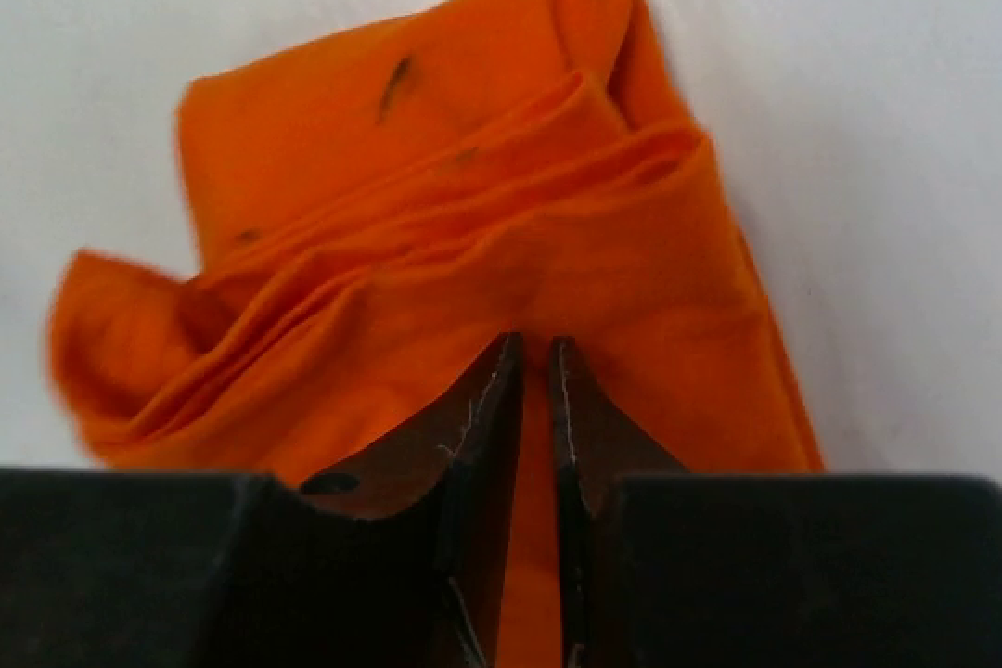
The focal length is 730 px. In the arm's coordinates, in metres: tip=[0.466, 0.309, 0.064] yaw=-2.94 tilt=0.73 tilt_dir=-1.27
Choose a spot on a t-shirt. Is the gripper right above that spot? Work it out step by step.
T-shirt: at (492, 231)
Where the gripper would land: (533, 353)
Gap right in the image ≈ -0.006 m
Gap up in the image ≈ 0.026 m
Image right, in the arm's axes = (cos(yaw), sin(yaw)) = (cos(-2.94), sin(-2.94)) = (-0.980, -0.200)
Image up, in the arm's axes = (-sin(yaw), cos(yaw)) = (0.200, -0.980)
Move = gap right × image right + gap up × image up = -0.006 × (-0.980, -0.200) + 0.026 × (0.200, -0.980) = (0.011, -0.024) m
New position = tip + move = (0.466, 0.309) + (0.011, -0.024) = (0.477, 0.285) m
Distance to move = √(0.011² + (-0.024)²) = 0.026 m
Lined up (within 0.02 m)? 0.026 ≥ 0.02, so no
